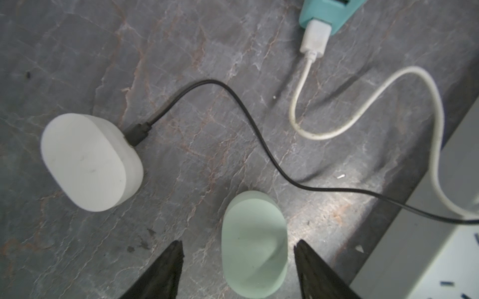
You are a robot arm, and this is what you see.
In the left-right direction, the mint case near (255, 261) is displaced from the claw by 1.0 cm right.
